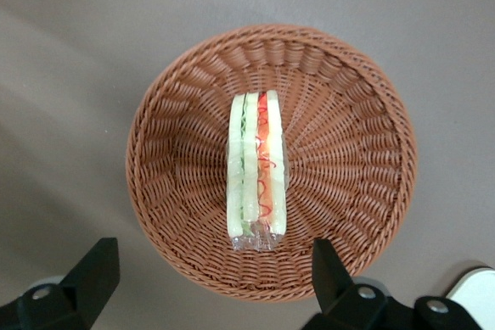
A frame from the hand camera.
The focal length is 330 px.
Locate the basket and estimate the distance from the camera (mm).
Answer: (351, 151), 367 mm
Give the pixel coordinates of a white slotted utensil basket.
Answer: not visible
Is the gripper lined up with the sandwich seen at (257, 172) to within 51 mm?
Answer: yes
